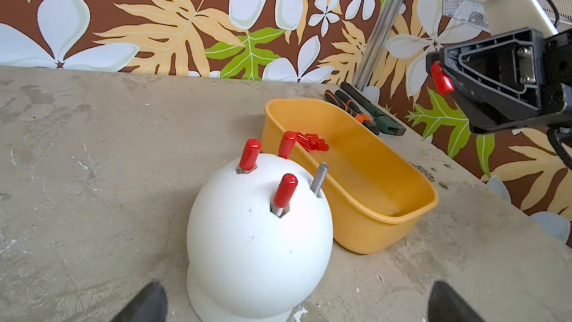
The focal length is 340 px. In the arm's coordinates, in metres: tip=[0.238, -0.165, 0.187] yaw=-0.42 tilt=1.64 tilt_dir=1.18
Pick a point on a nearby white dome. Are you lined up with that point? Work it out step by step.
Nearby white dome: at (258, 247)
Where the gripper would land if lowered vertically: below the image
Error right in the image ≈ 0.001 m
Error up in the image ≈ 0.104 m
Image right, in the arm's axes = (cos(yaw), sin(yaw)) = (cos(-0.42), sin(-0.42)) = (0.913, -0.408)
Image up, in the arm's axes = (-sin(yaw), cos(yaw)) = (0.408, 0.913)
Move = error right × image right + error up × image up = 0.001 × (0.913, -0.408) + 0.104 × (0.408, 0.913) = (0.043, 0.095) m
New position = tip + move = (0.238, -0.165) + (0.043, 0.095) = (0.281, -0.070) m
Distance to move = √(0.043² + 0.095²) = 0.104 m
Lined up (within 0.02 m)? 0.104 ≥ 0.02, so no
